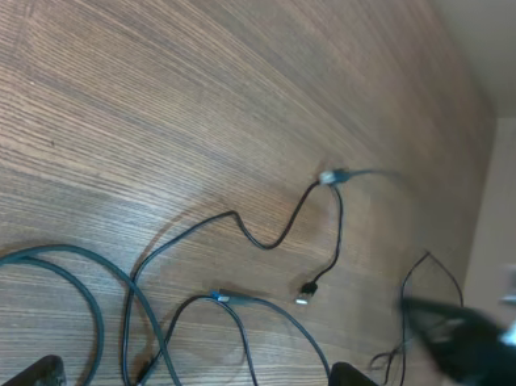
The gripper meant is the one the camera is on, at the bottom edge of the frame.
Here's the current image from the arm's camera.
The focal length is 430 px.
Question: Which direction, left or right, aligns the end effector with the plug near (x=309, y=289)?
Answer: Right

